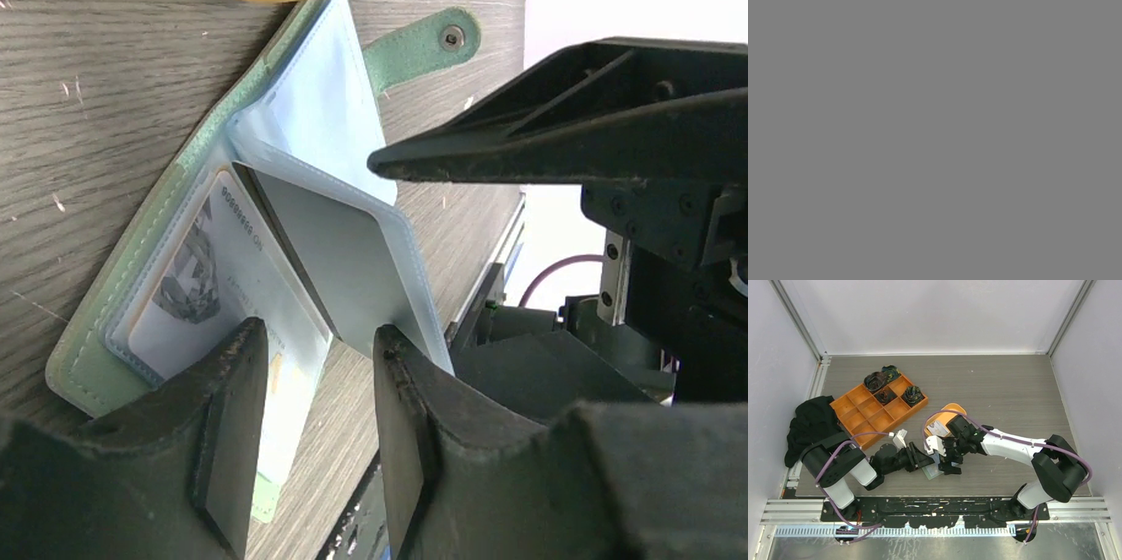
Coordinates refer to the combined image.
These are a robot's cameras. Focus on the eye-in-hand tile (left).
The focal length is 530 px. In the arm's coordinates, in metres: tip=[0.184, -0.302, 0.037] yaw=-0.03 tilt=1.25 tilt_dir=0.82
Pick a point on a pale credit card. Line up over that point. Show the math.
Pale credit card: at (188, 280)
Going straight down, the gripper lands at: (242, 325)
Offset right in the picture ~ -0.034 m
Offset up in the picture ~ 0.017 m
Picture right, in the arm's axes = (cos(yaw), sin(yaw)) = (cos(-0.03), sin(-0.03)) = (1.000, -0.030)
Picture up, in the arm's axes = (-sin(yaw), cos(yaw)) = (0.030, 1.000)
Move = offset right * picture right + offset up * picture up = -0.034 * (1.000, -0.030) + 0.017 * (0.030, 1.000) = (-0.033, 0.018) m
Goal = tip + move = (0.184, -0.302) + (-0.033, 0.018) = (0.151, -0.284) m
Distance to move = sqrt((-0.033)**2 + 0.018**2) = 0.038 m
Lined up before moving (within 0.02 m)? 0.038 >= 0.02, so no
